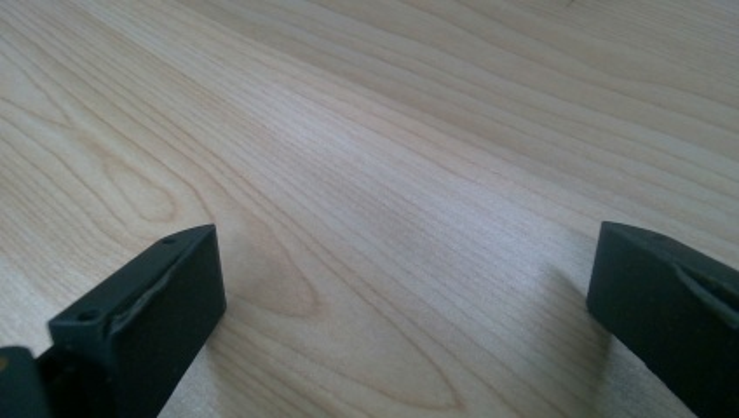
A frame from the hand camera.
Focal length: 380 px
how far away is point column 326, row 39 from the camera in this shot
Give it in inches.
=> roughly 6.6 inches
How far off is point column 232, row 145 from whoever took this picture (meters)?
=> roughly 0.142 meters
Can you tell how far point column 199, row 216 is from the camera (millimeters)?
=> roughly 129 millimeters
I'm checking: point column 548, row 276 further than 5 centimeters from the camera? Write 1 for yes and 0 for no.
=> 1
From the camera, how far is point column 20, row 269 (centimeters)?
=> roughly 11.9 centimeters
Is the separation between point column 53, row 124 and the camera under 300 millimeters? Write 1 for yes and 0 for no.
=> 1
